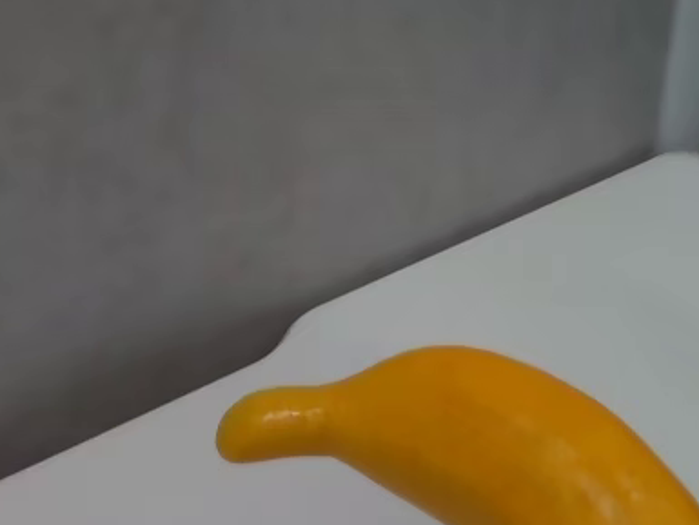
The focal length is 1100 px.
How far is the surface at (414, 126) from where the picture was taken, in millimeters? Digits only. 674
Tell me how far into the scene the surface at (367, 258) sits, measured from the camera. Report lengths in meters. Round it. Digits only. 0.70
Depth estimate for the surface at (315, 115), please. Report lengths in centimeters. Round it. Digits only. 61
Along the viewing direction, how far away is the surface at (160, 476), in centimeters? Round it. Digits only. 53
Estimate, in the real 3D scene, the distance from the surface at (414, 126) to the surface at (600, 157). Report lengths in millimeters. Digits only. 223
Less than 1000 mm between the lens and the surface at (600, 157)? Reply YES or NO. YES
